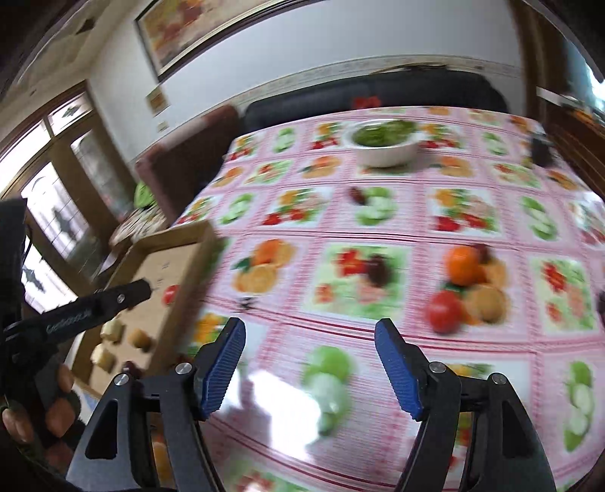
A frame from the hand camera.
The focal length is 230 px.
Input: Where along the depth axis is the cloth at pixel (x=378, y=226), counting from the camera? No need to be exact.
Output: 27 cm
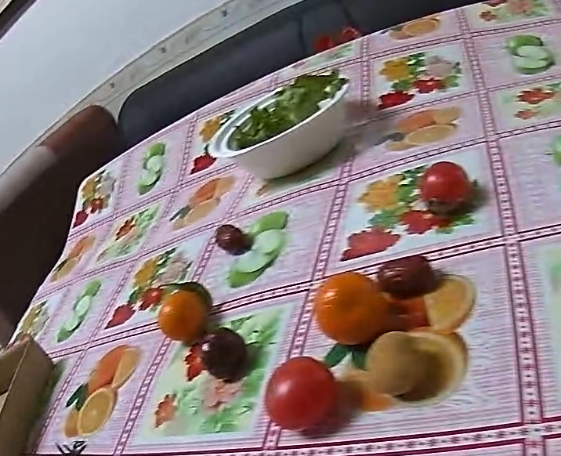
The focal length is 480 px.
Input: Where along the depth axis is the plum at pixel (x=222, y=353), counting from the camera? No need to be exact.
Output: 27 cm
